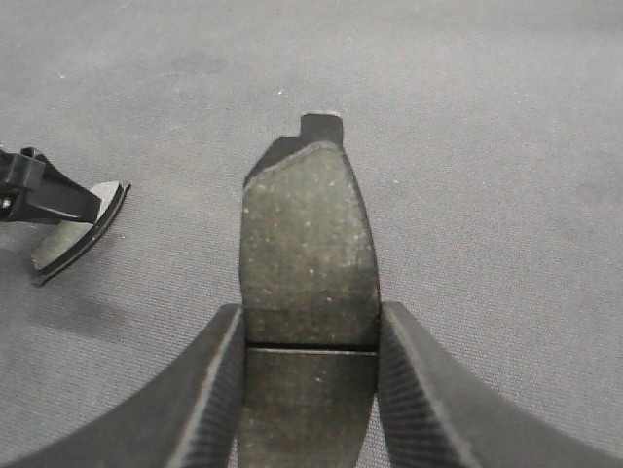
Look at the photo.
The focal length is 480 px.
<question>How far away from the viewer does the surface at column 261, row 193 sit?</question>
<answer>about 4.5 inches</answer>
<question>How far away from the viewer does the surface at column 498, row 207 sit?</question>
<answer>about 15.5 inches</answer>
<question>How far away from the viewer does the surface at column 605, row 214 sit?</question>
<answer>about 14.9 inches</answer>
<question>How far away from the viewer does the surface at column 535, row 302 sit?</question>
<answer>about 13.3 inches</answer>
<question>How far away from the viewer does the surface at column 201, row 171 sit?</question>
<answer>about 18.0 inches</answer>
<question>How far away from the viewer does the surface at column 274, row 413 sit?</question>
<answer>about 4.7 inches</answer>
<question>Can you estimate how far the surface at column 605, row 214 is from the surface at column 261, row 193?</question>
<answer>about 14.0 inches</answer>
